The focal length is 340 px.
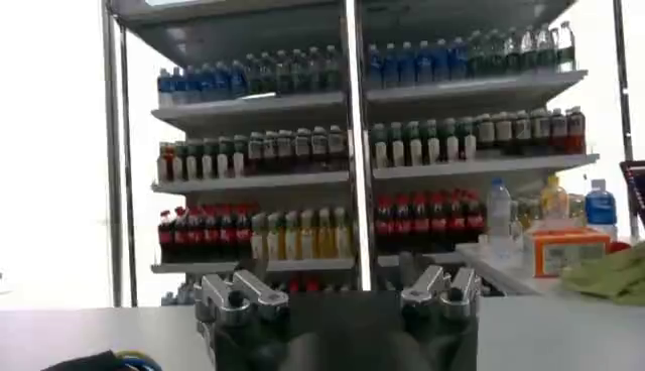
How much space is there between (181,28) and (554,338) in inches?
69.69

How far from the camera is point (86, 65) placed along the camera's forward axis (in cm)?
223.1

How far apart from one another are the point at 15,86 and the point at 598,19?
11.781 feet

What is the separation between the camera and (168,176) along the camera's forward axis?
1.531m

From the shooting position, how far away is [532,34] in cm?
140.0

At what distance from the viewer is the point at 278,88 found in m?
1.504

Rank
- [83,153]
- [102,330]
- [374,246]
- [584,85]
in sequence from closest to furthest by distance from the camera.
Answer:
1. [102,330]
2. [374,246]
3. [584,85]
4. [83,153]

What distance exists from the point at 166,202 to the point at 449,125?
5.762ft

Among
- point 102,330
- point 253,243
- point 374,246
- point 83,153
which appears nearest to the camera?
point 102,330

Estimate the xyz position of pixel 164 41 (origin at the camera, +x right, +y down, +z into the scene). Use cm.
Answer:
(-79.2, -73.5, 162.4)

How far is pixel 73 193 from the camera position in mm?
2244

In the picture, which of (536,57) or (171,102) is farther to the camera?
(171,102)

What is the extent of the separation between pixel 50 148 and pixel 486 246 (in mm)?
2718

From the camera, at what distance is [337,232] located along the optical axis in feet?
4.581

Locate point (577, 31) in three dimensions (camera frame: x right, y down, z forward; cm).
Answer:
(131.6, -83.7, 172.7)

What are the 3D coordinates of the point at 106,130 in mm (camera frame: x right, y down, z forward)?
(-1449, -405, 2180)

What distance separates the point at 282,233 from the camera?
1.435 m

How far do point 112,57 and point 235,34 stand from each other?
113.3 centimetres

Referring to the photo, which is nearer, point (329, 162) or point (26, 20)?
point (329, 162)

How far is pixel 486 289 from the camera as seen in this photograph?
1.333 m

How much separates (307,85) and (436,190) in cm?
78.8

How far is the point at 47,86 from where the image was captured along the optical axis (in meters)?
2.257

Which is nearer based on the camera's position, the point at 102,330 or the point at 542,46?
the point at 102,330
